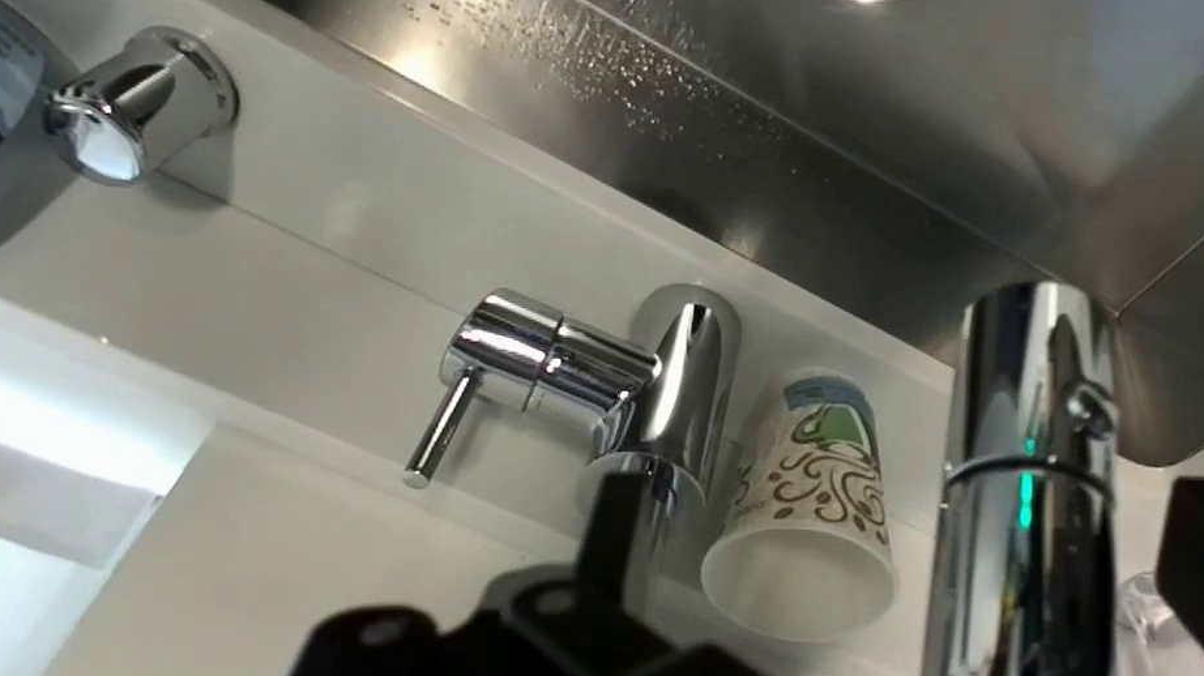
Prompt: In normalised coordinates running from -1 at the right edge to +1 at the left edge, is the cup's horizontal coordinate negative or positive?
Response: negative

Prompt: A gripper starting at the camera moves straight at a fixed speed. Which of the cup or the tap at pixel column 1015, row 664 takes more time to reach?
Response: the cup

